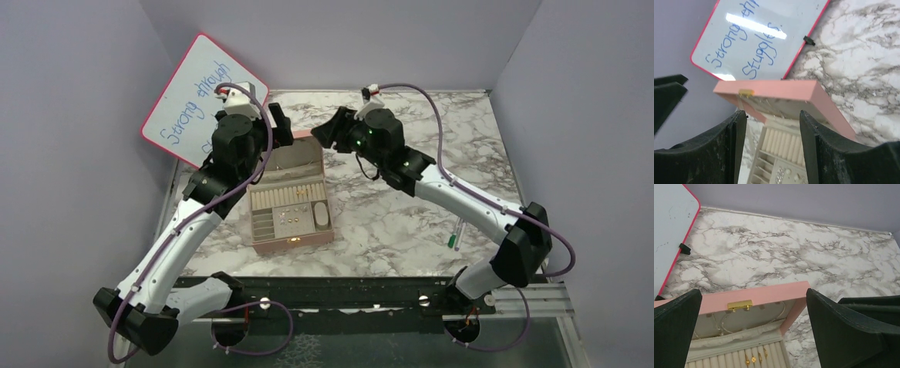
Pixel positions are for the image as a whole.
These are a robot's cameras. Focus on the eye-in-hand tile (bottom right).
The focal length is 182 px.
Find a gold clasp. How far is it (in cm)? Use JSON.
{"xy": [740, 304], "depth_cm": 23.9}
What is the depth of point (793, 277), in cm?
57.1
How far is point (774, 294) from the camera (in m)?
0.26
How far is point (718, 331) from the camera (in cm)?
31.1
